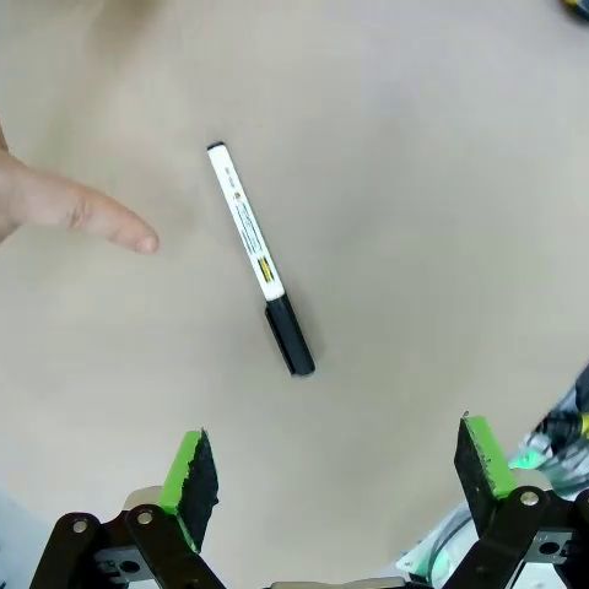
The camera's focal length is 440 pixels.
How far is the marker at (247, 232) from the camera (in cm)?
24.7
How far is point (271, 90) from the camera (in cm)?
21.4
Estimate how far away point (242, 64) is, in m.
0.210
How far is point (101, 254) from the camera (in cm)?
25.1
